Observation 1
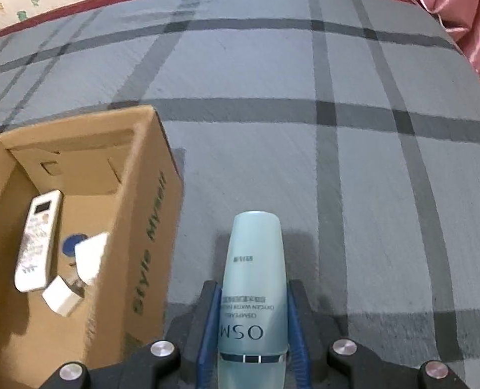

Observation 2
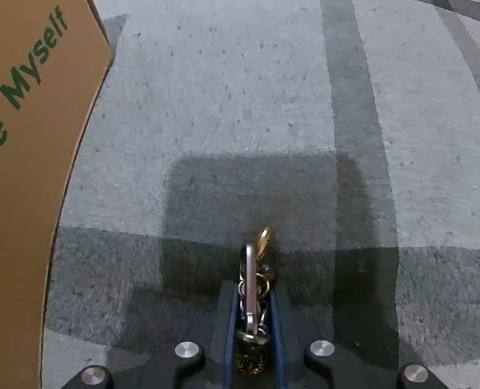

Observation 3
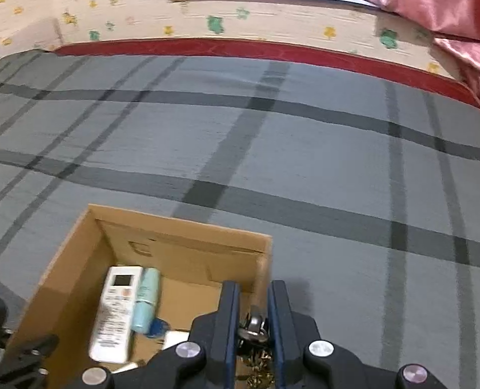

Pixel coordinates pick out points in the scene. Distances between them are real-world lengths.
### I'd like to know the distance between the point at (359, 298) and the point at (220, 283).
17.4 cm

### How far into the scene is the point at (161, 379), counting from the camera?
6.1 cm

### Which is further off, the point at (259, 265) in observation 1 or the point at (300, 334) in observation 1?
The point at (259, 265) in observation 1

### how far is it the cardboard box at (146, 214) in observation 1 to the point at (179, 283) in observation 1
8.2 cm

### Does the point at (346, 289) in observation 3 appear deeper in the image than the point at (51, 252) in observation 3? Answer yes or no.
No

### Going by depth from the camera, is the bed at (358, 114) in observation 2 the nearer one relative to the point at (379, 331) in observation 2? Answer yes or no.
No

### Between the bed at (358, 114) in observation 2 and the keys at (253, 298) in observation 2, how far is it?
11.3 cm

